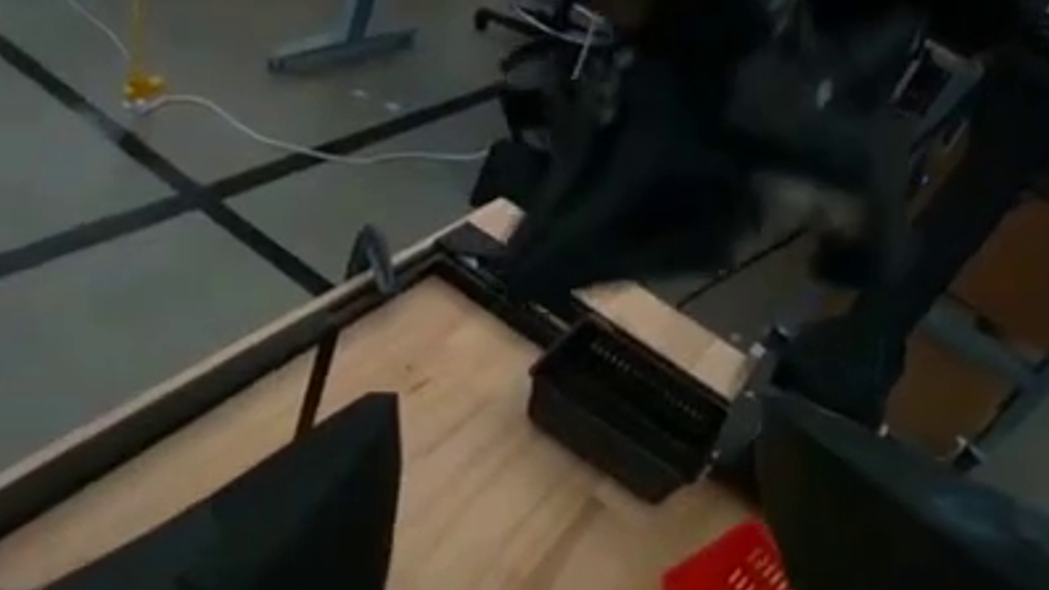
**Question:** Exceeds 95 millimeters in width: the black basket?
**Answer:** yep

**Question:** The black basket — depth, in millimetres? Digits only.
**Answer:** 668

